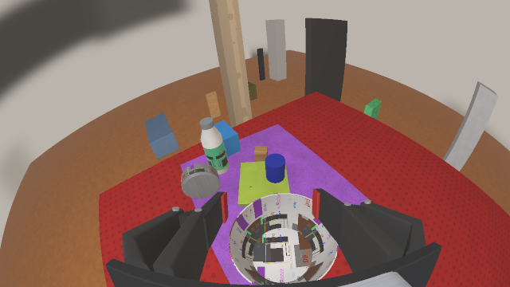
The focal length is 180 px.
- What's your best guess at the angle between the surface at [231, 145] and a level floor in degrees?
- around 90 deg
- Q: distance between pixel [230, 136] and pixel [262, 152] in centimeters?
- around 9.3 centimeters
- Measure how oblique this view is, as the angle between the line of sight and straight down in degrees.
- around 51 deg
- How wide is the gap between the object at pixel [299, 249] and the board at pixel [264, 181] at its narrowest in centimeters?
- around 4.7 centimeters
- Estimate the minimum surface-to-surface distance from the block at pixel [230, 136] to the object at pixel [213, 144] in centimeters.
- around 1.6 centimeters
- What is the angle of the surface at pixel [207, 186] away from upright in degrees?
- around 0 deg
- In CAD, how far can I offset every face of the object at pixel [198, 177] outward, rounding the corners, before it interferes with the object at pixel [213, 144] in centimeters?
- around 2.8 centimeters
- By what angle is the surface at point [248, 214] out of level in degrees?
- around 83 deg
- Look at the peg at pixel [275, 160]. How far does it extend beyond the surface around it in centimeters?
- around 5.1 centimeters
